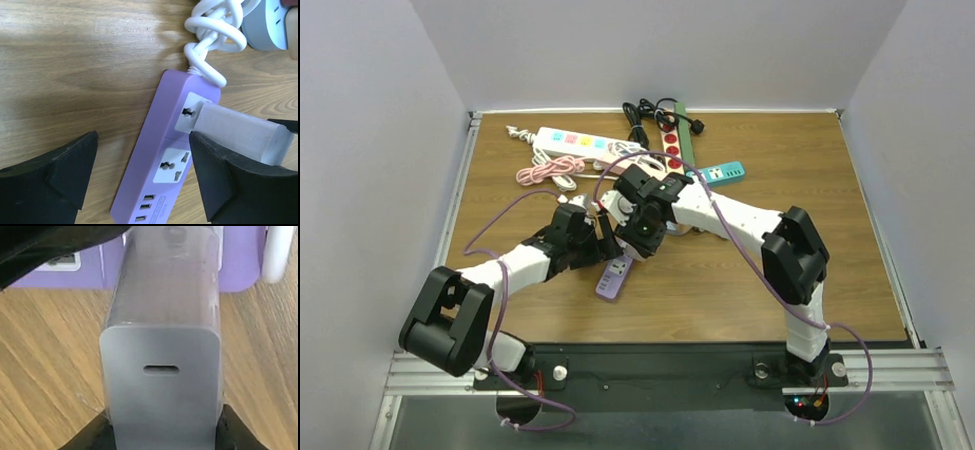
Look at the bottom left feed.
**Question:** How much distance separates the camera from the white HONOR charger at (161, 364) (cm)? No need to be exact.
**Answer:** 11

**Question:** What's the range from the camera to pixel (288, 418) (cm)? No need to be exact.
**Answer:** 22

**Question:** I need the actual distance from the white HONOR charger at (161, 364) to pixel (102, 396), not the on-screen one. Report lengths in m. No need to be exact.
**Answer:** 0.13

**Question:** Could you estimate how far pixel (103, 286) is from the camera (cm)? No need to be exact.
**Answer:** 17

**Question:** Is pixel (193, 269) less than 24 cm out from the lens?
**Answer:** yes

